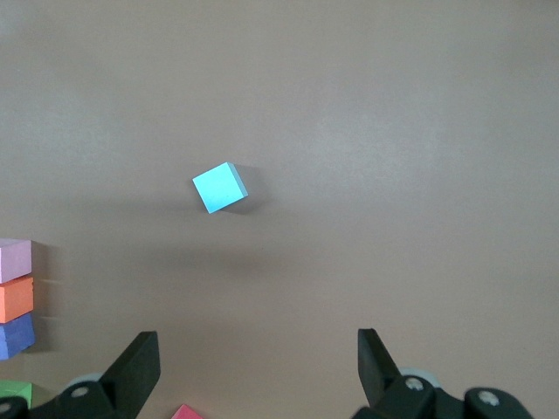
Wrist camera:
Operator: sideways move needed to align with the blue block at (220, 187), in millimeters? No need to be exact. Answer in JSON. Count right as positive.
Robot: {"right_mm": -77}
Operator: Tool tip moves 200 millimeters along its heading. Still short of the blue block at (220, 187) afterwards? Answer in JSON.
Robot: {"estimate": true}
Operator: How far vertically does the blue block at (220, 187) sit from the gripper's forward line, in the gripper's own frame, in millimeters? No need to be exact. Answer in JSON. Positive means down.
Robot: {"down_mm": -55}
